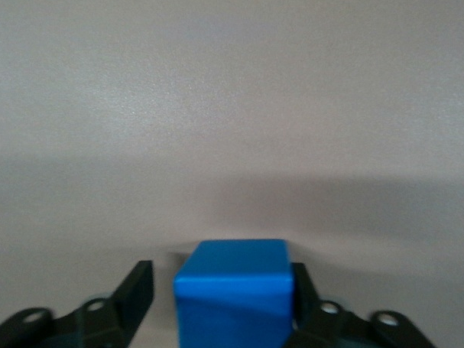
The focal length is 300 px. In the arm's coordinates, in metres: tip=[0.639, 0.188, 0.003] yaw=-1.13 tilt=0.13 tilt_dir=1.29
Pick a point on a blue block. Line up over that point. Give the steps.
Blue block: pixel (235, 293)
Where the gripper would land: (224, 274)
Offset right in the image ≈ 0.011 m
Offset up in the image ≈ 0.008 m (as if seen from straight overhead; perspective puts the point's pixel below the landing spot)
Image right, in the arm's axes = (cos(yaw), sin(yaw)) = (cos(-1.13), sin(-1.13)) = (0.427, -0.904)
Image up, in the arm's axes = (-sin(yaw), cos(yaw)) = (0.904, 0.427)
Move = offset right × image right + offset up × image up = 0.011 × (0.427, -0.904) + 0.008 × (0.904, 0.427) = (0.012, -0.007) m
Goal = tip + move = (0.639, 0.188) + (0.012, -0.007) = (0.651, 0.181) m
Distance to move = √(0.012² + (-0.007)²) = 0.014 m
Already lined up (within 0.02 m)? 0.014 < 0.02, so yes
